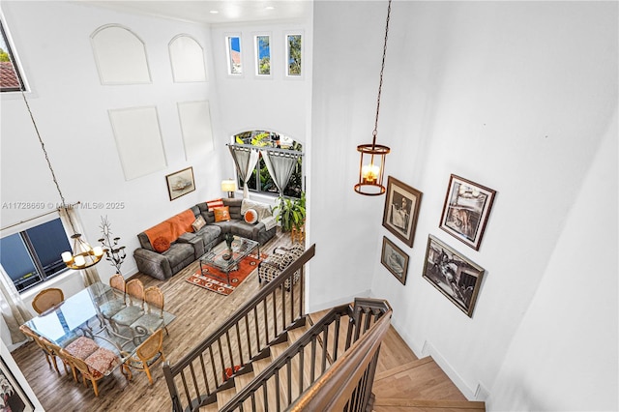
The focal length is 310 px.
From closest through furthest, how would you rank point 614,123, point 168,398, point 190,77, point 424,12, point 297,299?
point 614,123 → point 424,12 → point 168,398 → point 297,299 → point 190,77

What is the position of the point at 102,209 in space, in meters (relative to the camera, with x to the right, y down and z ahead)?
(-3.92, 0.06, 5.86)

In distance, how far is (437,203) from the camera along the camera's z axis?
10.3 ft

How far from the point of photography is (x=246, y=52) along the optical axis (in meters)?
7.28

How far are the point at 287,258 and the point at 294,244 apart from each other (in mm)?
1690

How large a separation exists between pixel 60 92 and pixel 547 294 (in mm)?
6755

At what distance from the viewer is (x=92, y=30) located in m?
5.19

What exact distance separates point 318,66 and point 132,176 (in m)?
4.99

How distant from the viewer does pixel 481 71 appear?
250cm

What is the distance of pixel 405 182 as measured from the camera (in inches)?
138

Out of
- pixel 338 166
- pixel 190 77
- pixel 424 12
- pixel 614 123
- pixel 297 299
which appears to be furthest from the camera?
pixel 190 77

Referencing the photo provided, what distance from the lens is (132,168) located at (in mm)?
6285

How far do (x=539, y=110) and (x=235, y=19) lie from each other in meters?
6.41

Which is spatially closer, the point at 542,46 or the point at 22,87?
the point at 542,46

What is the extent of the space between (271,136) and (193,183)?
235 centimetres

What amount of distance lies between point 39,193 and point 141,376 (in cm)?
327

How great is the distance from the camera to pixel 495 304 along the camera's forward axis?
8.95 feet

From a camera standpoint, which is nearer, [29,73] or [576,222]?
[576,222]

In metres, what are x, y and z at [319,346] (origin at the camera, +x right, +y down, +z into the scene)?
(0.12, 1.64, 3.62)

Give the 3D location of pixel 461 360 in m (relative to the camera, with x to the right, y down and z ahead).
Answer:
(1.57, 1.59, 3.20)

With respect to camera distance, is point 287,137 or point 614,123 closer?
point 614,123

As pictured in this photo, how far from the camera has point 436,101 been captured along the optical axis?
294 centimetres

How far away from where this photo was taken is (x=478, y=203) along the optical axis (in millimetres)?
2709
